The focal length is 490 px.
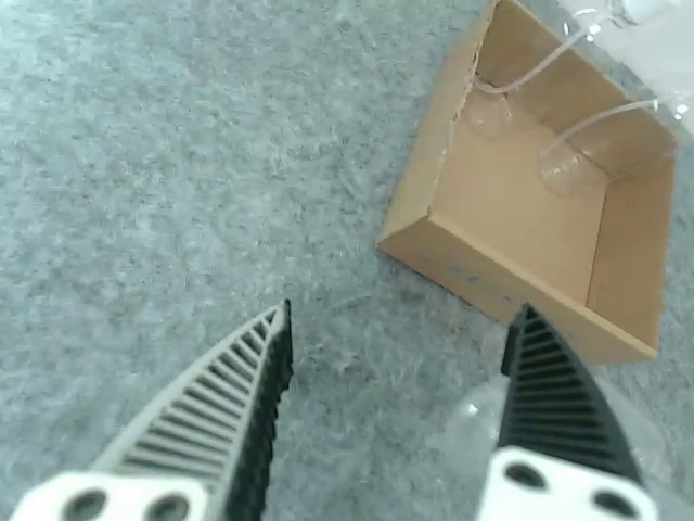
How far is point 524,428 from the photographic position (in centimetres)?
9.1

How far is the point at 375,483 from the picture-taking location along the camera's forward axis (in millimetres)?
218

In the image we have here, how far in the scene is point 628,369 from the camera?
0.283 metres

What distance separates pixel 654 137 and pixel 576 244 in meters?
0.081

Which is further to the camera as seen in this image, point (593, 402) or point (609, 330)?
point (609, 330)

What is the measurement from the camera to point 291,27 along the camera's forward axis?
256mm

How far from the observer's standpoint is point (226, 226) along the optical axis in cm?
21.8

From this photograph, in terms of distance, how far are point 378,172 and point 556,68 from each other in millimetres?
144

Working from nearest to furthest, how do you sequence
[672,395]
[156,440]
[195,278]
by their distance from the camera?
[156,440], [195,278], [672,395]

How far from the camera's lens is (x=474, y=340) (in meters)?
0.253

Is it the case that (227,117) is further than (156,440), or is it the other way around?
(227,117)

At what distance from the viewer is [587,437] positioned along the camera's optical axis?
8.6cm

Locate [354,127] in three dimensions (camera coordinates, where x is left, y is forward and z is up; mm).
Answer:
(-4, 256, 72)

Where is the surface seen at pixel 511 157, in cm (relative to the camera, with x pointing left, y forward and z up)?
(-10.6, 31.5, 6.9)

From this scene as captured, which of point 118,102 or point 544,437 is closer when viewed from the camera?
point 544,437

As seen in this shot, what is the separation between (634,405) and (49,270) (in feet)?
0.997

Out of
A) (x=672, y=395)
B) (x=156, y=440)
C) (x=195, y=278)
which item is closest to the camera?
(x=156, y=440)

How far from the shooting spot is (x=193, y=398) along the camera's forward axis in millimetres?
98

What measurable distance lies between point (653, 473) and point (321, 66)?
0.290 meters

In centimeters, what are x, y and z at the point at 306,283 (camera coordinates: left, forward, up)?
(1.9, 22.4, -0.9)

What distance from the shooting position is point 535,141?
32.7 cm

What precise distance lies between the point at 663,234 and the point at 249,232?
0.239 meters

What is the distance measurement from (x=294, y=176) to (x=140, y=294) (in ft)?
0.285
